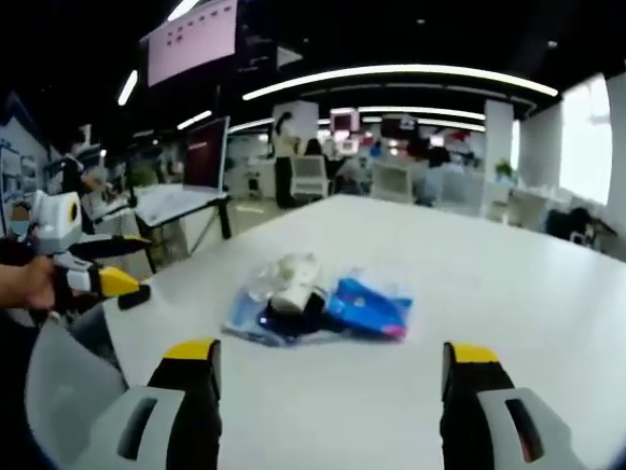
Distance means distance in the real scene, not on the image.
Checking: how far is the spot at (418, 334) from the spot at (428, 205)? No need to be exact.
194 centimeters
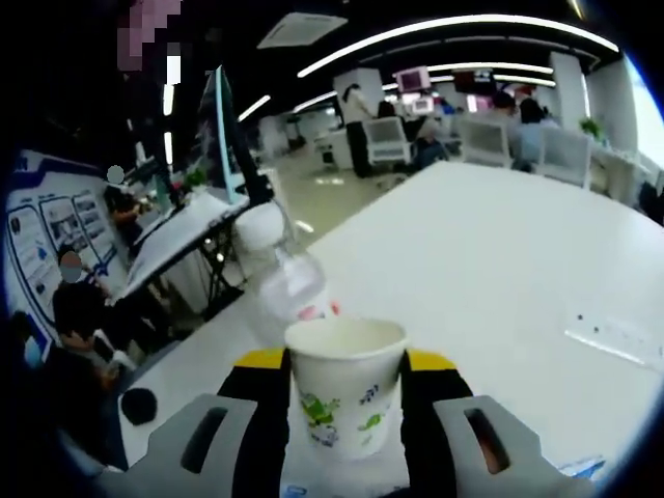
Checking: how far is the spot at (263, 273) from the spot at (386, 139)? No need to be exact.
247 centimeters
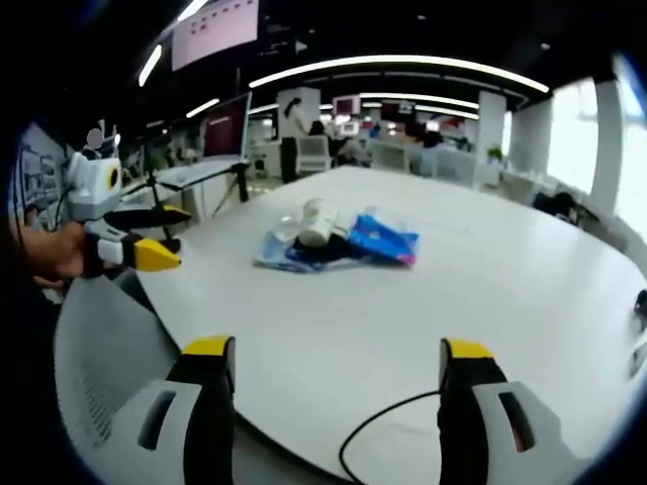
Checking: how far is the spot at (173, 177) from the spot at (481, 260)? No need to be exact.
99 centimeters
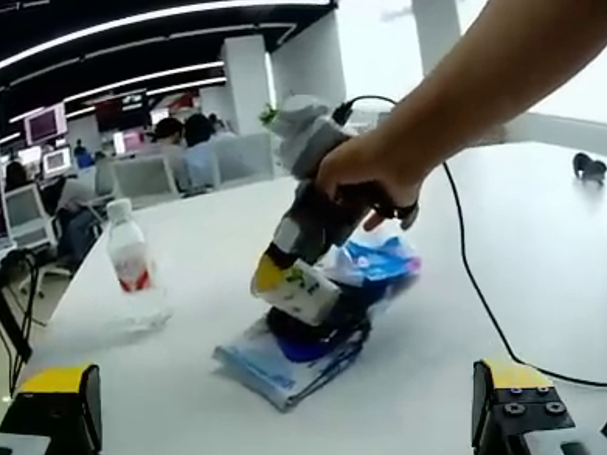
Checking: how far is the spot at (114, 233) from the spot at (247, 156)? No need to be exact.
192 centimeters
